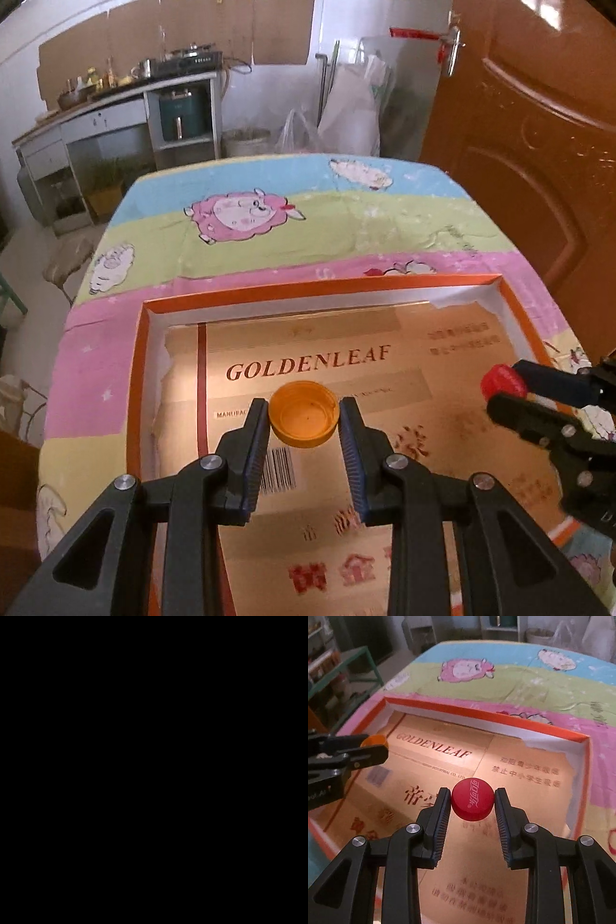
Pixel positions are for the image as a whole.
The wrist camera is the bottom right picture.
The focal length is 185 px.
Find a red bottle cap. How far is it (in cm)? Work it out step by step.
Pixel: (473, 799)
Opposite edges: (472, 777), (472, 821)
Size in pixels = 821 - 777 = 44 px
Actual size: about 3.0 cm
Distance = focal length * actual size / size in pixels = 185 * 3.0 / 44 = 12.6 cm
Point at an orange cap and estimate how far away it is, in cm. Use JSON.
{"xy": [374, 739], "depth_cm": 16.4}
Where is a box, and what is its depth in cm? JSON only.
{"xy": [486, 715], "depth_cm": 21.1}
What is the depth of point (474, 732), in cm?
23.3
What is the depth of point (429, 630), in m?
1.60
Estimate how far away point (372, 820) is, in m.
0.17
